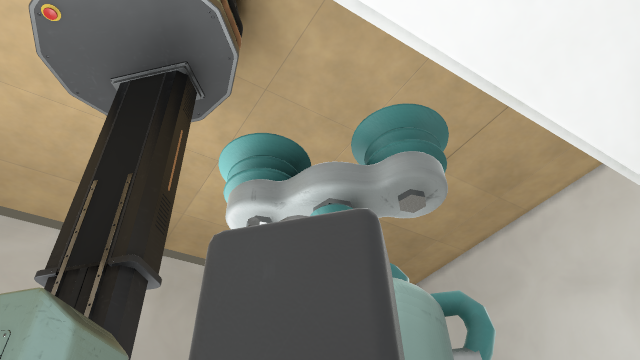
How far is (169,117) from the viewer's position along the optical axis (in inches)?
45.88

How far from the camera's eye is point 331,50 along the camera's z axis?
62.31 inches

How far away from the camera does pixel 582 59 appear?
2.066 ft

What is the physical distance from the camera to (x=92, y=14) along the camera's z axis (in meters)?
1.173

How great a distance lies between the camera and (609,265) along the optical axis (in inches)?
76.62

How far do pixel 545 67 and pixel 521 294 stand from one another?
1.923m

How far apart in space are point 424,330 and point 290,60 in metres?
1.589

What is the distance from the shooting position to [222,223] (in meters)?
2.325

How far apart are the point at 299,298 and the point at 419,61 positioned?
1676 mm

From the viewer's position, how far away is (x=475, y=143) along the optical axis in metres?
1.975

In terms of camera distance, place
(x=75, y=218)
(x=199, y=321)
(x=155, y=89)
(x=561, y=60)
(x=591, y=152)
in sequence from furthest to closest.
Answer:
(x=155, y=89) > (x=75, y=218) > (x=591, y=152) > (x=561, y=60) > (x=199, y=321)

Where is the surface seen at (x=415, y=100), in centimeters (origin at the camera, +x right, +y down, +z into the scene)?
(38.3, -31.9, 177.4)

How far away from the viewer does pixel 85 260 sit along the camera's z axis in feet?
2.925

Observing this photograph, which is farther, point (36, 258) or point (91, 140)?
point (36, 258)

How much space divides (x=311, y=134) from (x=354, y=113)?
0.681ft

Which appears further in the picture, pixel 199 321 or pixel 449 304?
pixel 449 304

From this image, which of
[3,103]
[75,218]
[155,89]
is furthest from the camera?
[3,103]

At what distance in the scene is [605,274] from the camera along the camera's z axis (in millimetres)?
1948

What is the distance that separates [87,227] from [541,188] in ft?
6.813

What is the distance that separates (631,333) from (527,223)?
0.713m

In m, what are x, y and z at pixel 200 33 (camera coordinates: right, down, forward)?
(-0.333, -0.408, 1.231)

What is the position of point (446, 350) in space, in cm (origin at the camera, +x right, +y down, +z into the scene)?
(2.7, 3.6, 9.4)

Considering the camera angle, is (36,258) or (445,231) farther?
(445,231)
